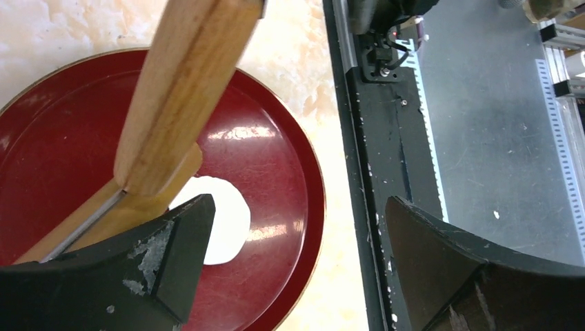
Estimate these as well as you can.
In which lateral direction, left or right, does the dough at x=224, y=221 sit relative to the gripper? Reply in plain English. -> With the gripper as reference, the dough at x=224, y=221 sits to the left.
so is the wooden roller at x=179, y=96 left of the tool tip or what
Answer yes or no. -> Yes
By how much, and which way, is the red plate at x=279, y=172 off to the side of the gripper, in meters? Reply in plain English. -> Measured left/right from the fingertips, the red plate at x=279, y=172 sits 0.020 m to the left.
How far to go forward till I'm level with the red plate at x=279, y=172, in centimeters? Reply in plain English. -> In the pointing direction, the distance still to close between the jaws and the red plate at x=279, y=172 is 13.2 cm.
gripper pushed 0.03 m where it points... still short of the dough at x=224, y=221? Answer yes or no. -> Yes
